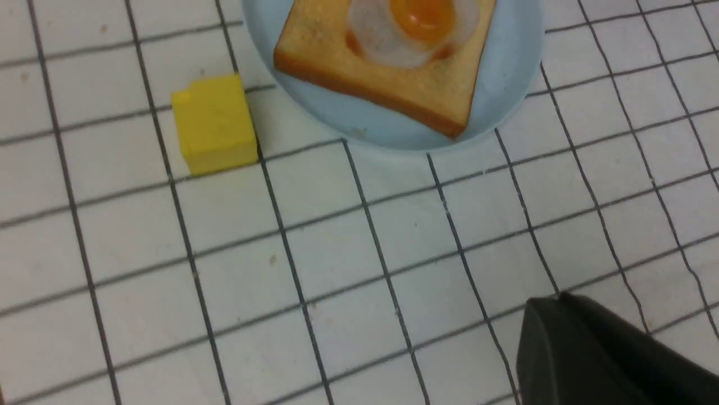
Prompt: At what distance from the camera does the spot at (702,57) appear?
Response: 0.369 meters

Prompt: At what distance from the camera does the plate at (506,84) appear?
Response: 0.325 meters

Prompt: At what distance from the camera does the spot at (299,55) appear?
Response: 0.278 meters

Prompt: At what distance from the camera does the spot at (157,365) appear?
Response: 0.245 meters

